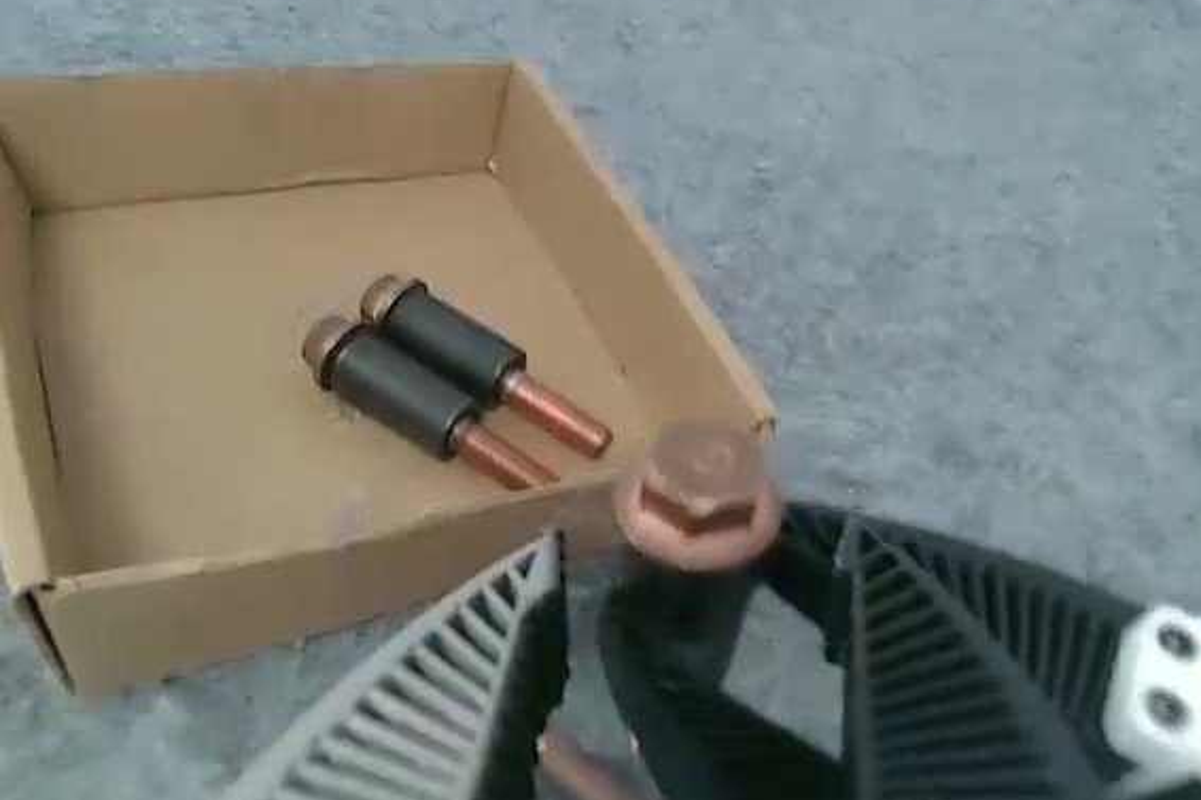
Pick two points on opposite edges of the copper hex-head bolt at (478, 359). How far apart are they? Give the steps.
True size ≈ 9.1 cm
Edge pixels: (370, 286), (605, 446)
Size in pixels = √((605 − 370)² + (446 − 286)²) = 284 px
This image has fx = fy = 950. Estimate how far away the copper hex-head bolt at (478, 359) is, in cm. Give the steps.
Depth = focal length × true size / size in pixels = 950 × 9.1 / 284 = 30.4 cm
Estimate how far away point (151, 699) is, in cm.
22.6
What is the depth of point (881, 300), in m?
0.410
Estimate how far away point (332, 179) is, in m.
0.369
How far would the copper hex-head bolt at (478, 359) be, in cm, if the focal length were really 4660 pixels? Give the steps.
Depth = focal length × true size / size in pixels = 4660 × 9.1 / 284 = 149.3 cm
